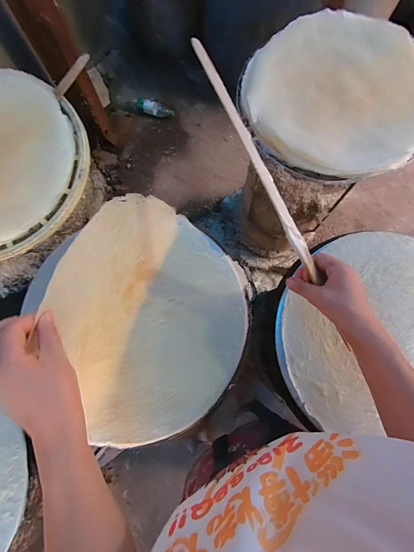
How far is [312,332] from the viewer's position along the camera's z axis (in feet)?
1.65

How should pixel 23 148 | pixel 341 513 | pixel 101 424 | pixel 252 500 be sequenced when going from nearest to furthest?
pixel 341 513, pixel 252 500, pixel 101 424, pixel 23 148

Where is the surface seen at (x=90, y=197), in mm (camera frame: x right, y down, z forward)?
(-266, -180, 683)

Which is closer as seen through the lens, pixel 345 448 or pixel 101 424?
pixel 345 448

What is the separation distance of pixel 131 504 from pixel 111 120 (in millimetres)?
1762

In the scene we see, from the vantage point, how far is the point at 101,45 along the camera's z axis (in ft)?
5.66

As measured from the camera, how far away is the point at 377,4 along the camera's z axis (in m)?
1.16

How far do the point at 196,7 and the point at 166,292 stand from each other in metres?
1.68

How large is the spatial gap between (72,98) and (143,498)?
1613 mm

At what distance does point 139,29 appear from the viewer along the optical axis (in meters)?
1.69

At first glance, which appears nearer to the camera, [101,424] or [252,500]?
[252,500]

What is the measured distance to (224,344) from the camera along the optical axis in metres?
0.48

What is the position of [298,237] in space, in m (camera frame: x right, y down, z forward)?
(0.120, -0.050, 0.390)

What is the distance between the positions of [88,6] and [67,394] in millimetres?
2102

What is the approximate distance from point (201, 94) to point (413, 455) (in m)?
1.93

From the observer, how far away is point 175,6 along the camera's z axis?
146.1cm

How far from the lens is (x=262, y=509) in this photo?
0.822ft

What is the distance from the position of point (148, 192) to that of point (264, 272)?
718 mm

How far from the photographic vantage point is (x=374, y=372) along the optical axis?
36.8 cm

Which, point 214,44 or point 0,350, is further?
point 214,44

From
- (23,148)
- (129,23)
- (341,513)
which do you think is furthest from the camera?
(129,23)

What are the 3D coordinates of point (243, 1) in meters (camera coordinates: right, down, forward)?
(0.156, -1.189, 1.291)

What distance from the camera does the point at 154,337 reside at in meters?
0.48
